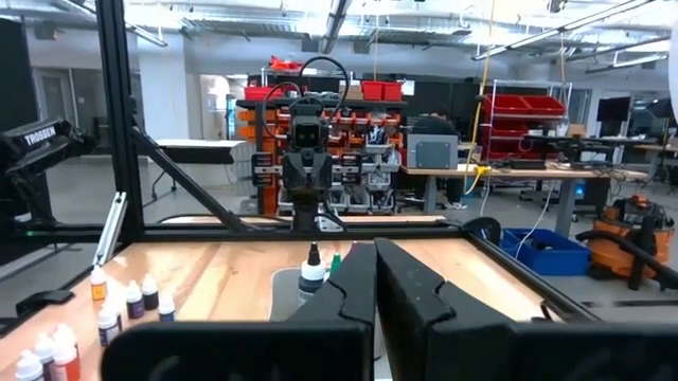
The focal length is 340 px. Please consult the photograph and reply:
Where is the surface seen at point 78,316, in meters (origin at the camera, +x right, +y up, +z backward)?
(-0.345, -0.164, -0.449)

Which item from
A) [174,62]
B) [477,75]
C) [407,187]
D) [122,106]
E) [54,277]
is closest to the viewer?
[122,106]

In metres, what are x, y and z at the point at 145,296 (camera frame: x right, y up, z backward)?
(-0.263, -0.141, -0.461)

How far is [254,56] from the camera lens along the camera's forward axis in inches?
185.72

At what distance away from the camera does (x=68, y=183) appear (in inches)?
151.76

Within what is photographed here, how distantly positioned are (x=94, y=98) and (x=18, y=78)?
7.114 ft

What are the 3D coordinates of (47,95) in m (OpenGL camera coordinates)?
(-3.657, 1.208, -4.248)

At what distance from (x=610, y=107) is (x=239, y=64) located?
4.485 m

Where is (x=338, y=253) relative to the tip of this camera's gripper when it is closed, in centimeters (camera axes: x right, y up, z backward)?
(-1.4, -10.2, -57.2)

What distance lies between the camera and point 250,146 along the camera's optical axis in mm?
2653

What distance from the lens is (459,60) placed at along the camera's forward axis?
488.7cm

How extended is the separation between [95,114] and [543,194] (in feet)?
19.552

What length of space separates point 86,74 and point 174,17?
1324 millimetres

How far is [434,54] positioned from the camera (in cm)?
484.0

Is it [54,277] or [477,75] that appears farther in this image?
[477,75]

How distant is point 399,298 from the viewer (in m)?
0.073

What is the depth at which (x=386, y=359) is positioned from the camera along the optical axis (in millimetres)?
378

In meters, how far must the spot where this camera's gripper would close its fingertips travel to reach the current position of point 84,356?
0.428

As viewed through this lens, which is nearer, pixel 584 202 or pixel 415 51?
pixel 584 202

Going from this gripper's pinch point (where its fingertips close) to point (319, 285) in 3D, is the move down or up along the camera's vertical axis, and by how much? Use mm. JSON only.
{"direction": "down", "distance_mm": 85}

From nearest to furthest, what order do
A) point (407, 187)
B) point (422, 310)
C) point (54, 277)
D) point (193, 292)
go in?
point (422, 310), point (193, 292), point (54, 277), point (407, 187)

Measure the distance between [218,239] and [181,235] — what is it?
0.077 metres

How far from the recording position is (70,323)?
433 mm

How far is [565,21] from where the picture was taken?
4335mm

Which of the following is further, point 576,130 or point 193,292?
point 576,130

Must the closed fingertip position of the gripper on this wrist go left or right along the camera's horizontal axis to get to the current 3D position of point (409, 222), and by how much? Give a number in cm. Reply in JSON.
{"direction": "right", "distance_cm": 15.7}

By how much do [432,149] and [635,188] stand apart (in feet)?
9.331
